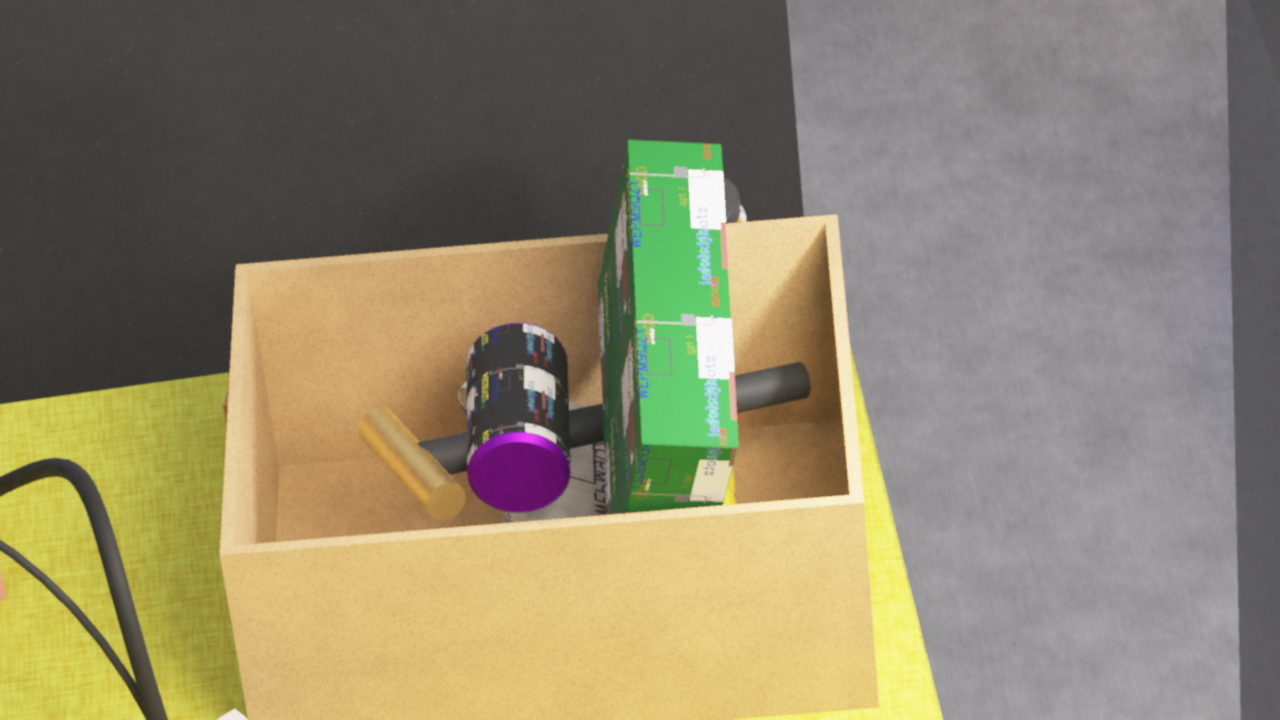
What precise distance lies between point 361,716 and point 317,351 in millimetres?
301

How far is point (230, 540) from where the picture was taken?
3330 mm

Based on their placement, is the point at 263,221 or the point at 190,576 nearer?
the point at 190,576

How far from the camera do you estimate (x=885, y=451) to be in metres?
5.02

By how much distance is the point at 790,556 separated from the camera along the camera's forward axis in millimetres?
3333

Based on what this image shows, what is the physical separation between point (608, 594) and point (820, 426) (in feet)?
1.11

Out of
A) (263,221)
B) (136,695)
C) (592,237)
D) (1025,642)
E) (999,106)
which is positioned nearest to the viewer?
(136,695)

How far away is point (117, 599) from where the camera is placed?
10.606 ft

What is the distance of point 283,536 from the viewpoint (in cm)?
359.3

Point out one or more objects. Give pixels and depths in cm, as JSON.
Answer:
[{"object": "can", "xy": [518, 418], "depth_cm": 340.4}]

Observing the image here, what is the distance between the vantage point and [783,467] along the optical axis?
3606mm

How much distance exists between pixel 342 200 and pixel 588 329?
50.1 centimetres

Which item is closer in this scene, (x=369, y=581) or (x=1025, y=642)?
(x=369, y=581)

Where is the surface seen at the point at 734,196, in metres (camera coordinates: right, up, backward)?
(0.064, 0.111, -3.652)

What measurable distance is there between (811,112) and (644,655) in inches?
84.01

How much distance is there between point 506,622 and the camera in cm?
336.0

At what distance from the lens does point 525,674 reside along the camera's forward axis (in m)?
3.39

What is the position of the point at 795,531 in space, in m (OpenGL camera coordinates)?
(0.096, -0.106, -3.320)
